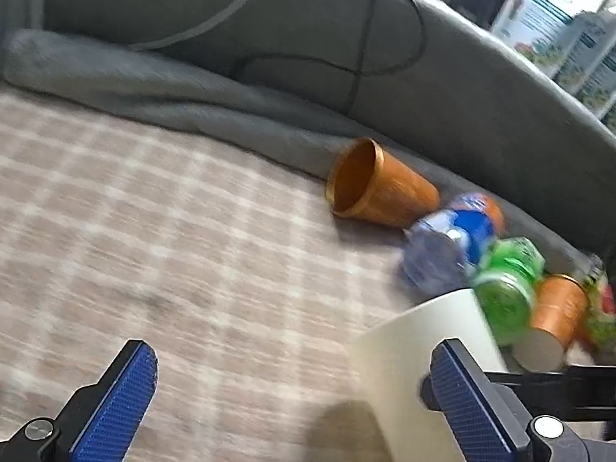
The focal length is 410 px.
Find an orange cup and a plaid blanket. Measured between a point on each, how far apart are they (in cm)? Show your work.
Orange cup: pixel (401, 192), depth: about 34.1 cm
Plaid blanket: pixel (49, 234), depth: about 22.7 cm
Offset in the image plane: about 24.8 cm
Depth offset = 34.1 - 22.7 = 11.4 cm
Total distance = sqrt(offset in the image plane^2 + depth offset^2) = sqrt(24.8^2 + 11.4^2) = 27.3 cm
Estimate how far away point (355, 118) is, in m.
0.400
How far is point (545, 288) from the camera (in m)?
0.344
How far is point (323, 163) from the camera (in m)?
0.383
